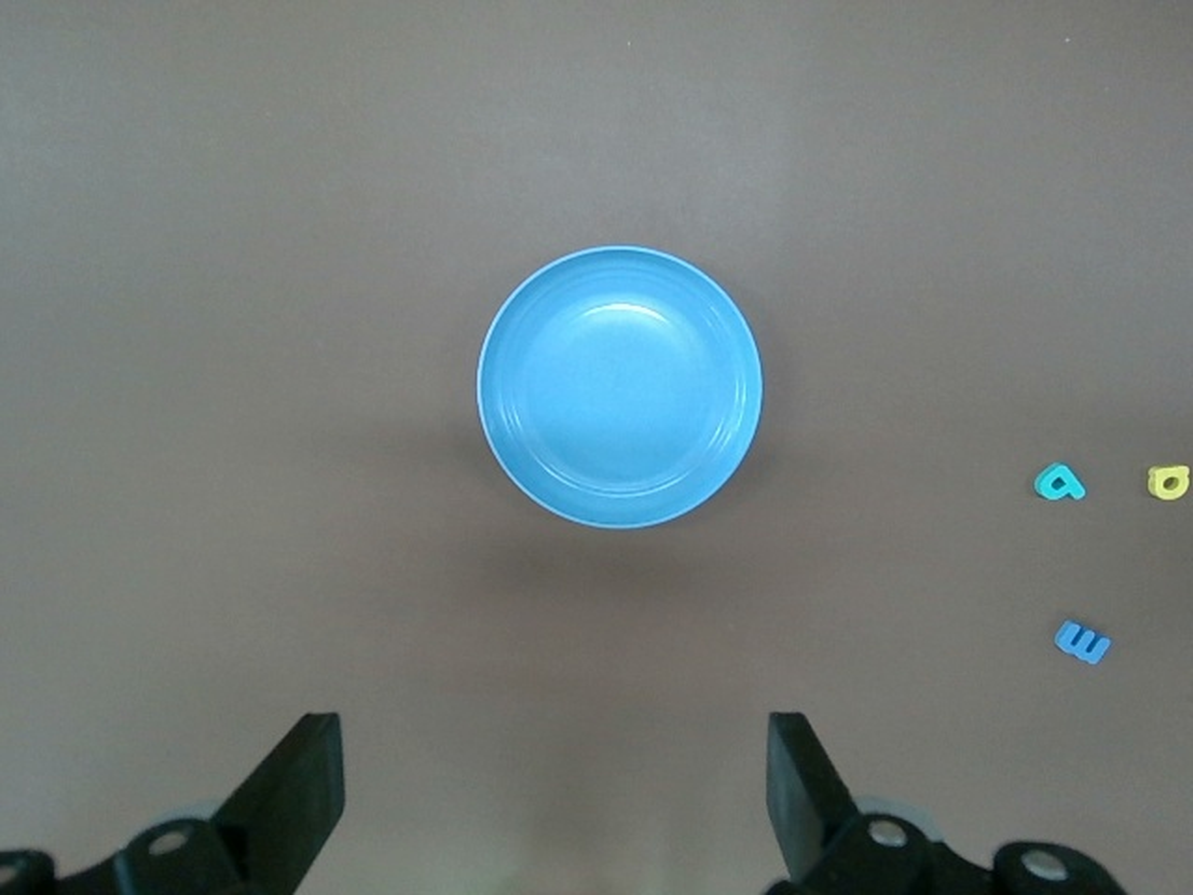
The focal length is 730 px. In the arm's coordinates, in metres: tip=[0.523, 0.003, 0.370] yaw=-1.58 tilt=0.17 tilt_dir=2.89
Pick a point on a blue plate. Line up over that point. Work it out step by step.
Blue plate: at (619, 377)
Where the gripper would land: (608, 411)
Error right in the image ≈ 0.009 m
Error up in the image ≈ 0.024 m
Image right, in the arm's axes = (cos(yaw), sin(yaw)) = (cos(-1.58), sin(-1.58)) = (-0.009, -1.000)
Image up, in the arm's axes = (-sin(yaw), cos(yaw)) = (1.000, -0.009)
Move = error right × image right + error up × image up = 0.009 × (-0.009, -1.000) + 0.024 × (1.000, -0.009) = (0.024, -0.009) m
Goal = tip + move = (0.523, 0.003) + (0.024, -0.009) = (0.547, -0.006) m
Distance to move = √(0.024² + (-0.009)²) = 0.026 m
Lined up before the move (within 0.02 m)? 0.026 ≥ 0.02, so no
